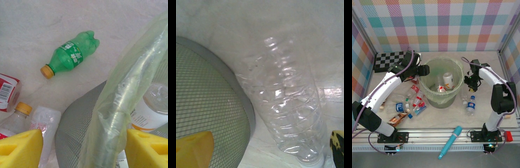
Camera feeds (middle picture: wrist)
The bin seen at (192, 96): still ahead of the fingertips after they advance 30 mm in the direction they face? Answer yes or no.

yes

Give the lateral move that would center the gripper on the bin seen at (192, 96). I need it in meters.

0.071 left

